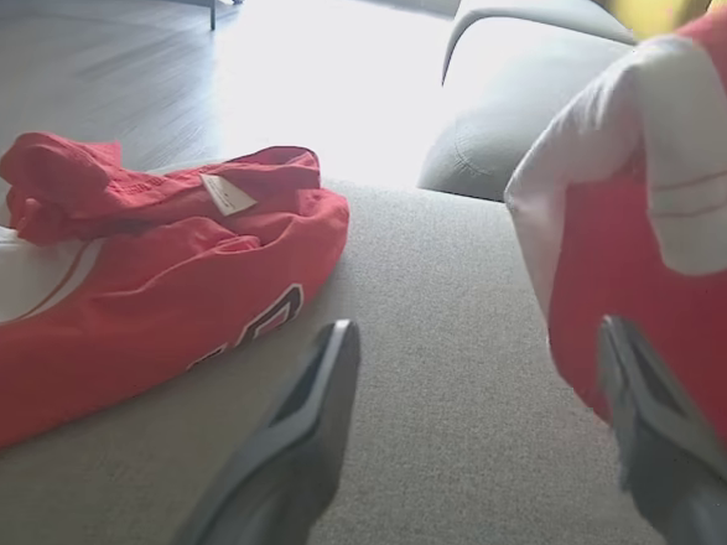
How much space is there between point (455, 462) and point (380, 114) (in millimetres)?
1544

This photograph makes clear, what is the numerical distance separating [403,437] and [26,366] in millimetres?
151

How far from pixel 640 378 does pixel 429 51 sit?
2473 millimetres

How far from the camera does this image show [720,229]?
103 mm

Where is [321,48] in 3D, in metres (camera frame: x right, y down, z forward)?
(-0.153, -0.804, 2.184)

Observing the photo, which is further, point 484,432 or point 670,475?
point 484,432

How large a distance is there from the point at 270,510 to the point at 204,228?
261 mm

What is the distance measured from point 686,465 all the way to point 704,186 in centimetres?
5.6

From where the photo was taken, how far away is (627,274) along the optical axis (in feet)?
0.470

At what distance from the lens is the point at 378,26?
2.579 metres

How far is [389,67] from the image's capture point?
6.953 ft

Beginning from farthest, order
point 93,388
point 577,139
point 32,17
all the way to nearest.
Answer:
point 32,17, point 93,388, point 577,139

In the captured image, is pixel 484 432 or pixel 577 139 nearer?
pixel 577 139

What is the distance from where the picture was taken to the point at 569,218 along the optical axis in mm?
141

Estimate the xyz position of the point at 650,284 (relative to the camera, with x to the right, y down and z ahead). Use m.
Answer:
(0.071, 0.003, 0.143)

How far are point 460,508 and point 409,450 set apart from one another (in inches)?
1.30

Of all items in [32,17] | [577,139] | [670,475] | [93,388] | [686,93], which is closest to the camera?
[670,475]

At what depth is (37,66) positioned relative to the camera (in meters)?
1.650

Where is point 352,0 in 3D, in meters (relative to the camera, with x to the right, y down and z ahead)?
(-0.063, -1.366, 3.013)

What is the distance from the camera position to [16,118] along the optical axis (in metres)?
1.386

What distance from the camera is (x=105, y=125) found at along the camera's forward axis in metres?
1.396

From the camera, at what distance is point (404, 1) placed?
3.125m
